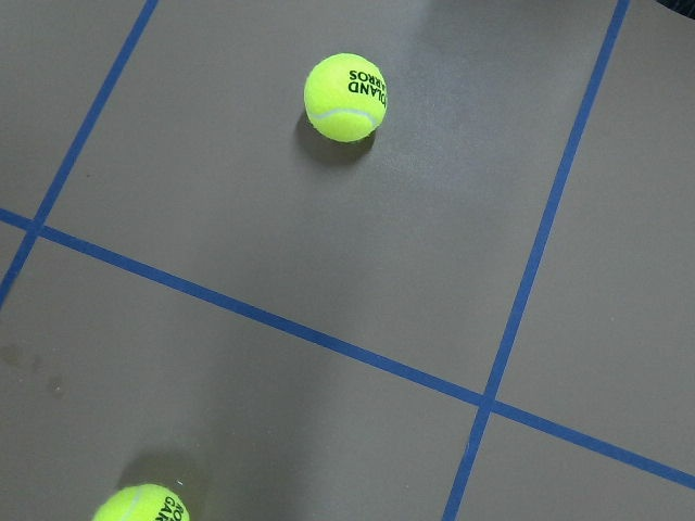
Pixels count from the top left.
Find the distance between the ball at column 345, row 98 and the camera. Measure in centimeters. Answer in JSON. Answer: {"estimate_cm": 38.0}
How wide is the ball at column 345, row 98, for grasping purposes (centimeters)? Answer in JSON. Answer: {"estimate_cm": 6.5}
